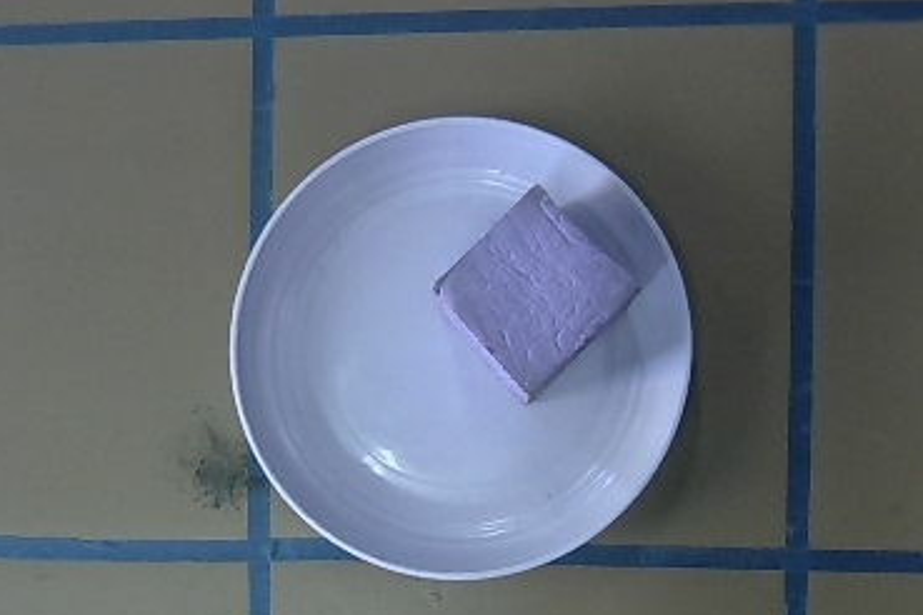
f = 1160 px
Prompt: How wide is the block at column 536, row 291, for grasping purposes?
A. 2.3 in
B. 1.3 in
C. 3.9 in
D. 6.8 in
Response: A.

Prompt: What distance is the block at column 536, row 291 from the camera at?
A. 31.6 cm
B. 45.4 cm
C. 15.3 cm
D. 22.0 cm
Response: B.

